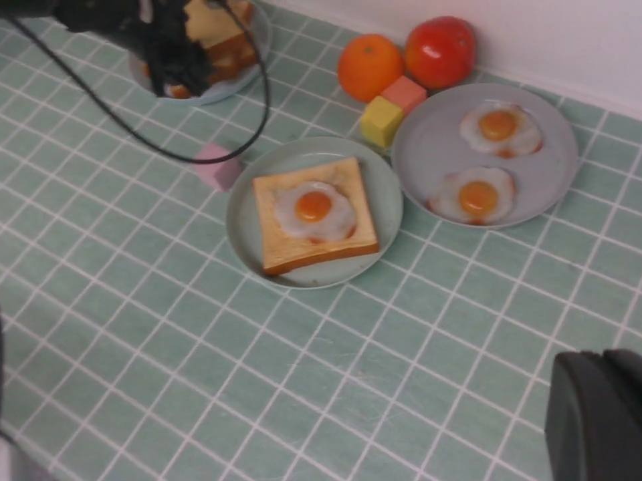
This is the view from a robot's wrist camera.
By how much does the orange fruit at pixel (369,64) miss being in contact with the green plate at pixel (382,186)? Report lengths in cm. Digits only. 5
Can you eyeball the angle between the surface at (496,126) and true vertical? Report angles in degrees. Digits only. 88
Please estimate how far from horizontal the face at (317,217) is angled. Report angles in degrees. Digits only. 7
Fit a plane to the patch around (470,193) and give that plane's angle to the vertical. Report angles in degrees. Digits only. 85
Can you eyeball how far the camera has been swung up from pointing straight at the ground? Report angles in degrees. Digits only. 32
